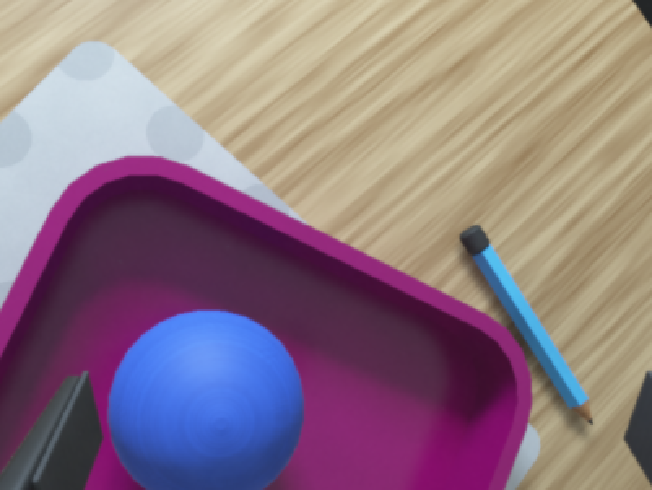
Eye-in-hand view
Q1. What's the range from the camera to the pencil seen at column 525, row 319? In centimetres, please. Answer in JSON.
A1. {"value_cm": 24}

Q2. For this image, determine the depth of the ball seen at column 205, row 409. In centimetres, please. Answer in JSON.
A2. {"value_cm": 15}

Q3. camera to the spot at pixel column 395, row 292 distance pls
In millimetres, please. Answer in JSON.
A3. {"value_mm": 212}

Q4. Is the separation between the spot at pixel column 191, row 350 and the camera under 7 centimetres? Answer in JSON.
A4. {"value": false}

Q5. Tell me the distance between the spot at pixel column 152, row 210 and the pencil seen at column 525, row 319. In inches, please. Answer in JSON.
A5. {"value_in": 6}

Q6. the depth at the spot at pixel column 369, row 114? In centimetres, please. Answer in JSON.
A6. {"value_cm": 24}

